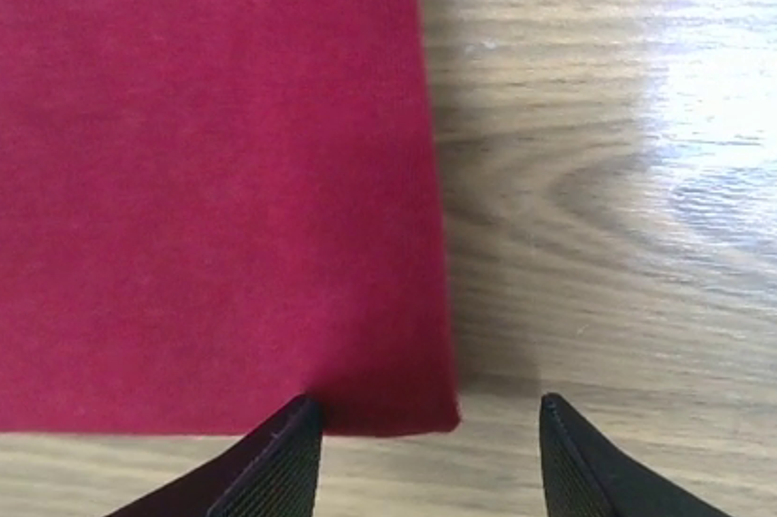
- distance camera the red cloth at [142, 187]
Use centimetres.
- The distance from the camera to the red cloth is 13.3 cm.
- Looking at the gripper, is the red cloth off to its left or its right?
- Relative to the end effector, the red cloth falls on the left.
